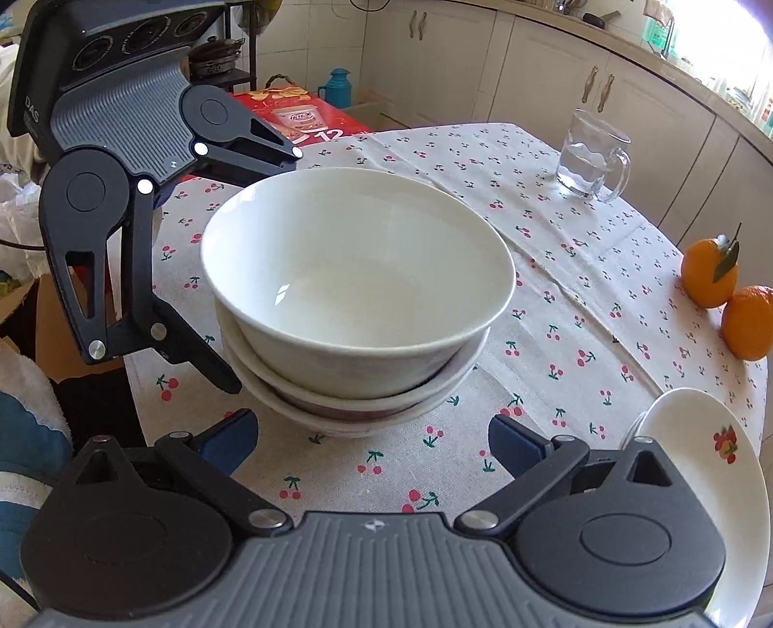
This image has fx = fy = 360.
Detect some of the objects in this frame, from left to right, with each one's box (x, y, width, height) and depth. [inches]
1. dark cooking pot: [188, 36, 57, 43], 37.3 in
2. white ceramic bowl: [201, 168, 314, 232], 6.4 in
3. white plate: [222, 337, 250, 101], 4.7 in
4. red cardboard box: [235, 86, 136, 61], 18.4 in
5. blue thermos jug: [317, 68, 35, 41], 53.1 in
6. white kitchen cabinet: [360, 0, 136, 127], 47.6 in
7. white kitchen cabinet: [489, 18, 121, 132], 33.5 in
8. clear glass mug: [556, 109, 74, 93], 12.5 in

